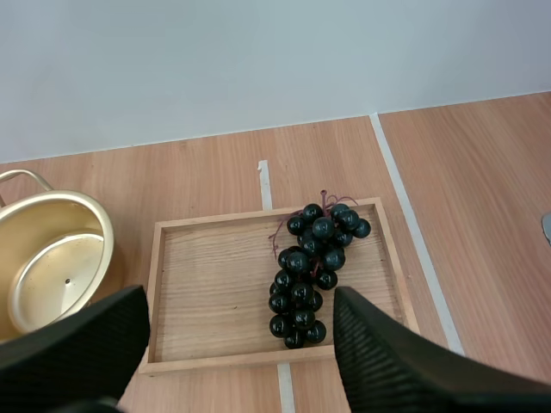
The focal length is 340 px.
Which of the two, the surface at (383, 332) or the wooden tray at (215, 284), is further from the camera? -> the wooden tray at (215, 284)
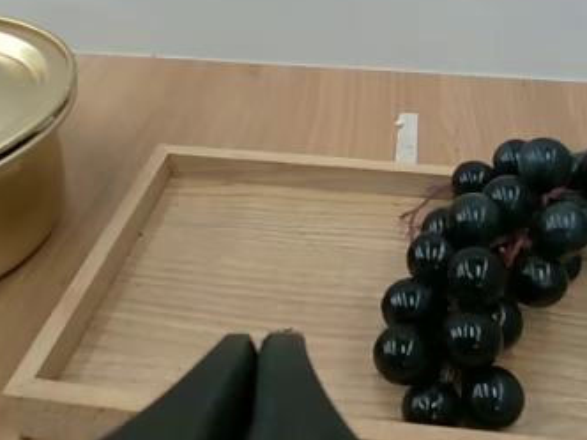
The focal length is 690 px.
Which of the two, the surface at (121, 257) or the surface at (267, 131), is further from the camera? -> the surface at (267, 131)
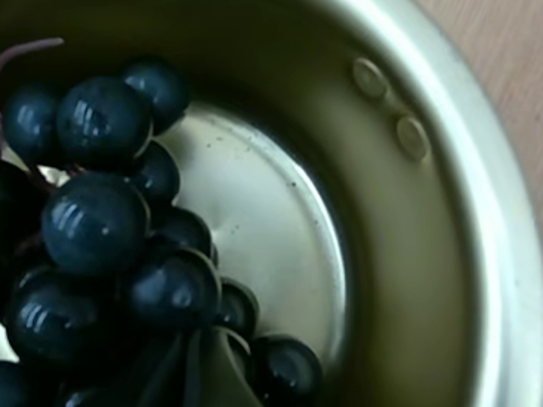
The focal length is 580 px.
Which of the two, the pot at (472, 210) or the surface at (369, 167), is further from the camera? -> the surface at (369, 167)
